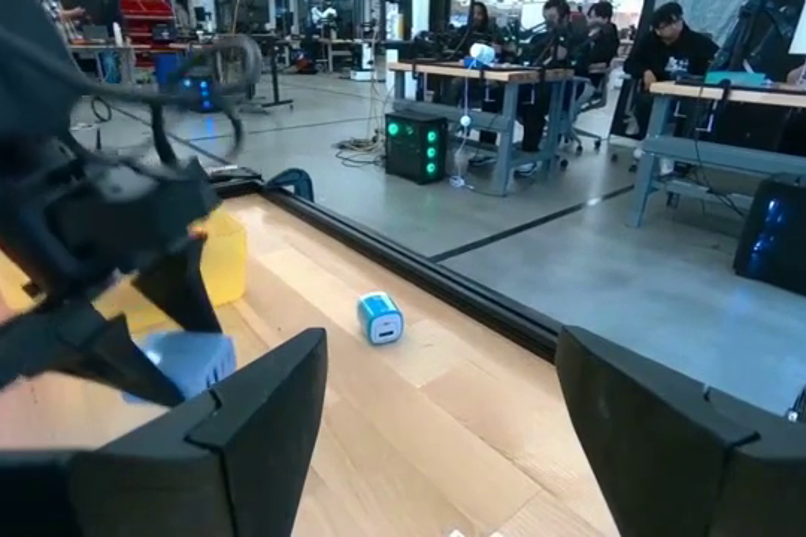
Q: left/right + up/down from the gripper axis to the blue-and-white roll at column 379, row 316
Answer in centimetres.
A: Left by 2.9 centimetres, down by 11.5 centimetres
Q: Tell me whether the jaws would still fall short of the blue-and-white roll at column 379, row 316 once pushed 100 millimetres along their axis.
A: Yes
